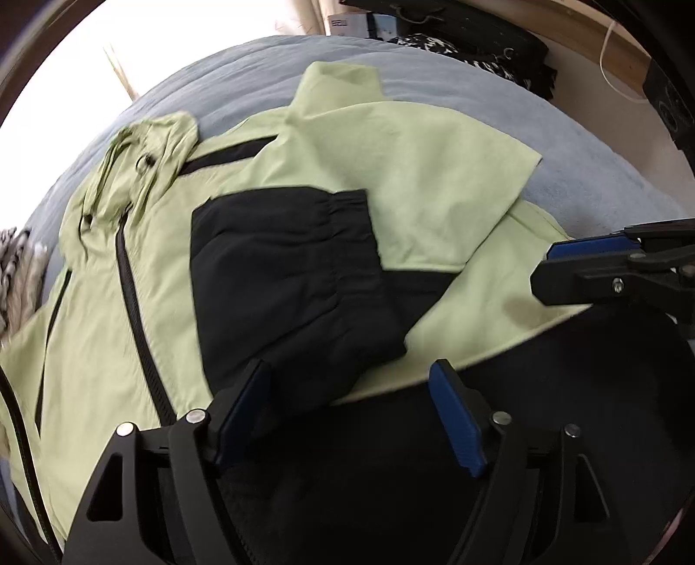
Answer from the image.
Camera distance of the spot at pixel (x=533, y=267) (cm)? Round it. 11
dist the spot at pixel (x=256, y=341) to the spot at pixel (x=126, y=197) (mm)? 240
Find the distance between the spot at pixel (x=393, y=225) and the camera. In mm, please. 127
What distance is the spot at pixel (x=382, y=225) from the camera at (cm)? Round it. 13
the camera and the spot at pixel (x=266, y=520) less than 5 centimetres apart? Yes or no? no
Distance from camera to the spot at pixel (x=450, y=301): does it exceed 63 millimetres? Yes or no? yes
